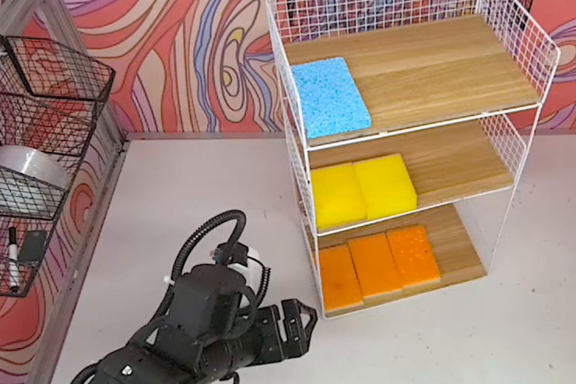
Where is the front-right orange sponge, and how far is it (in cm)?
(412, 250), 101.0 cm
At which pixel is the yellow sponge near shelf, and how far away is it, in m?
(338, 199), 0.779 m
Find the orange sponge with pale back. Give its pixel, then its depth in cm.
(342, 291), 96.2 cm
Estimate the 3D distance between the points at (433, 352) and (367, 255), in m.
0.202
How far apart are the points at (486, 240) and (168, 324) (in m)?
0.666
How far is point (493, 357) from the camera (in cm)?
92.1
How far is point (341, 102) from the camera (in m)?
0.670
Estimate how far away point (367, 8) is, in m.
0.768
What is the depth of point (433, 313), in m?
0.969
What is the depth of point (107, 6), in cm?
103.4
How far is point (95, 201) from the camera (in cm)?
116.9
